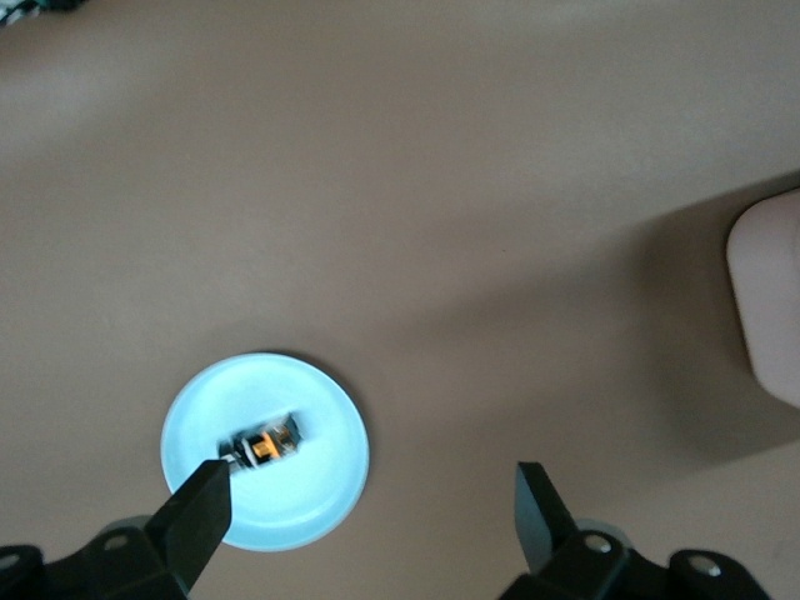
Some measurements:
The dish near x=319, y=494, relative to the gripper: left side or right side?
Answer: Left.
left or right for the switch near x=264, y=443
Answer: Left.
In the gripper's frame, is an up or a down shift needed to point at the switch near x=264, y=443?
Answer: Down.
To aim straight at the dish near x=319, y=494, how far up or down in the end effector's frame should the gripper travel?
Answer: Down: 14.0 cm.
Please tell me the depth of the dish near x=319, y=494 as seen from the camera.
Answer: 45.2 cm.
